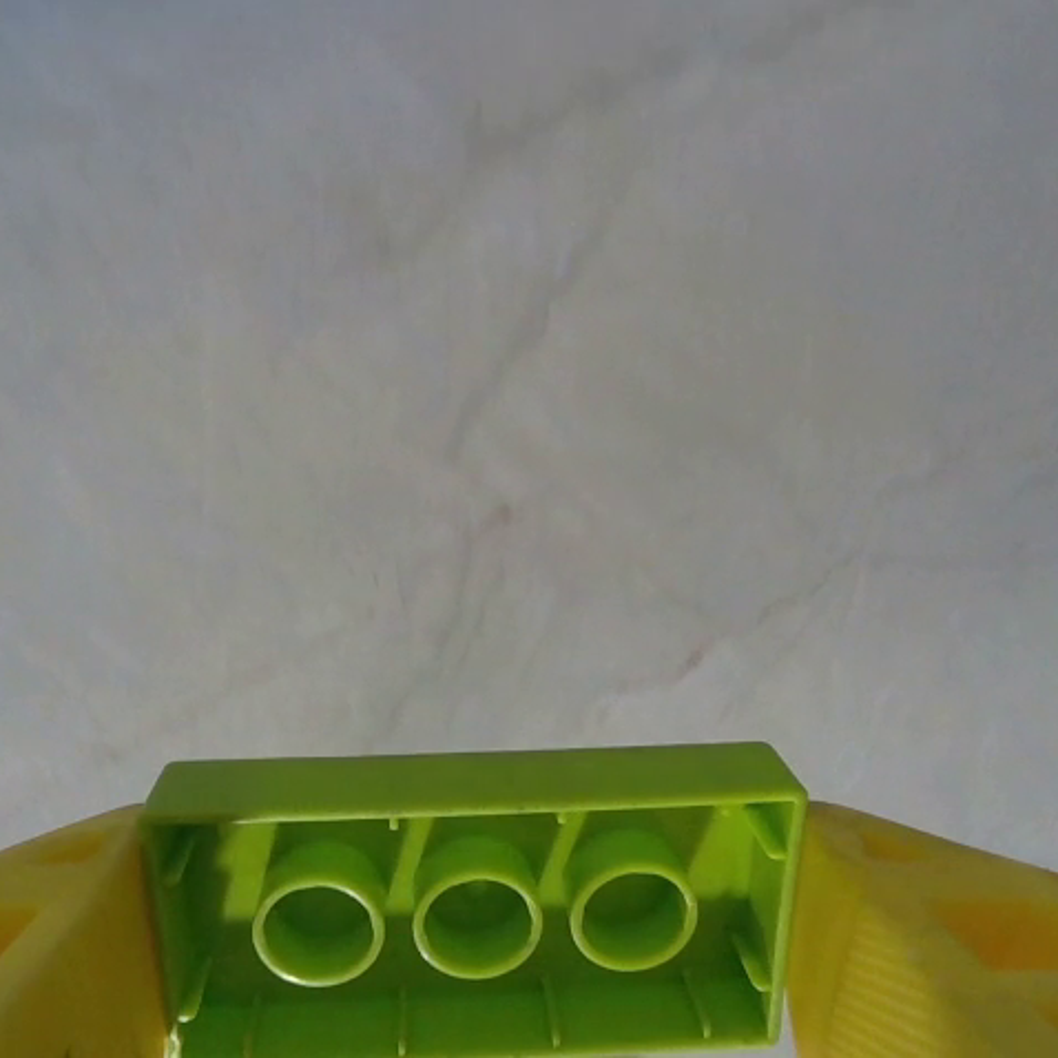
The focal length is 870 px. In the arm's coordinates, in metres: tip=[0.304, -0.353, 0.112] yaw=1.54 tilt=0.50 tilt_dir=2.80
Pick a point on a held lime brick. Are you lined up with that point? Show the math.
Held lime brick: pixel (479, 913)
Where the gripper would land: (477, 858)
Error right in the image ≈ -0.001 m
Error up in the image ≈ -0.005 m
Image right, in the arm's axes = (cos(yaw), sin(yaw)) = (cos(1.54), sin(1.54)) = (0.031, 1.000)
Image up, in the arm's axes = (-sin(yaw), cos(yaw)) = (-1.000, 0.031)
Move = error right × image right + error up × image up = -0.001 × (0.031, 1.000) + (-0.005) × (-1.000, 0.031) = (0.005, -0.001) m
Goal = tip + move = (0.304, -0.353) + (0.005, -0.001) = (0.309, -0.354) m
Length of the move = √(0.005² + (-0.001)²) = 0.005 m
Lined up (within 0.02 m)? 0.005 < 0.02, so yes
